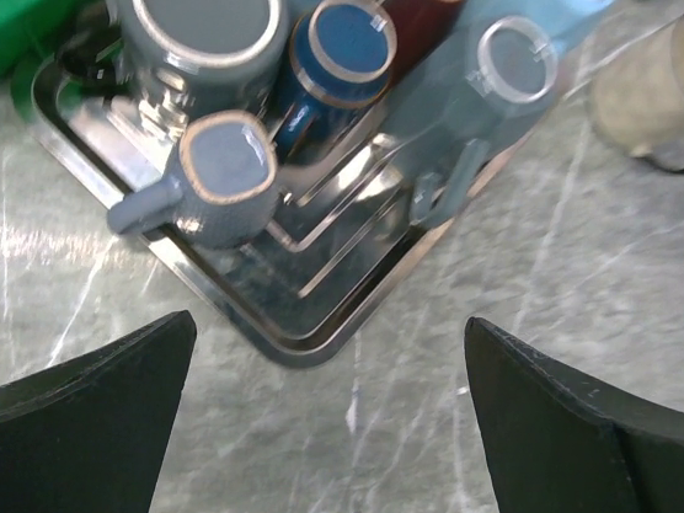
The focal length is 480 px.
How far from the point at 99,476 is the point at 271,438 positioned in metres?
0.225

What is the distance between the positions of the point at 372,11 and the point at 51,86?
0.195m

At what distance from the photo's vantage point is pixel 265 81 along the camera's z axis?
0.854 ft

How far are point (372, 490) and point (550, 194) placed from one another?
0.894ft

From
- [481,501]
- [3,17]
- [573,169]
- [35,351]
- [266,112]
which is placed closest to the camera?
[3,17]

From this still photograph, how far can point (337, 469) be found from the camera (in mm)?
317

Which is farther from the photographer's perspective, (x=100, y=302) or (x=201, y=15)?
(x=100, y=302)

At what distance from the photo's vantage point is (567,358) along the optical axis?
0.385 meters

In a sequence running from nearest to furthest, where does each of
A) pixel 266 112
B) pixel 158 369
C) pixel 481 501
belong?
pixel 158 369, pixel 266 112, pixel 481 501

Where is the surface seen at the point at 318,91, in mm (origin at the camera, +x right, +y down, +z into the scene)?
(-14, -93, 275)

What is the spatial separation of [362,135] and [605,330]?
262 millimetres

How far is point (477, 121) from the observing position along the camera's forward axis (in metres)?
0.269

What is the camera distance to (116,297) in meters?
0.290

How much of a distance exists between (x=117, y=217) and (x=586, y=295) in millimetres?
358

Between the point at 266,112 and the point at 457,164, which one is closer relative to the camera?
the point at 457,164

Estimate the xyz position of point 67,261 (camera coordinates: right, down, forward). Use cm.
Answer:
(-16.3, 0.3, 28.4)

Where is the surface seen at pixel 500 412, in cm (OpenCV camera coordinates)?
(3.8, 3.7, 11.3)

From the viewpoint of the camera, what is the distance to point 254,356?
0.310m

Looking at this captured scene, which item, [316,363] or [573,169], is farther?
[573,169]

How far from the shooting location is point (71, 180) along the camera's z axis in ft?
0.952

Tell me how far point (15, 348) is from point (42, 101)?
14.5cm

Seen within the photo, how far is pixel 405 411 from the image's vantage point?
33.7 cm

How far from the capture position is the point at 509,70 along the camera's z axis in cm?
26.0
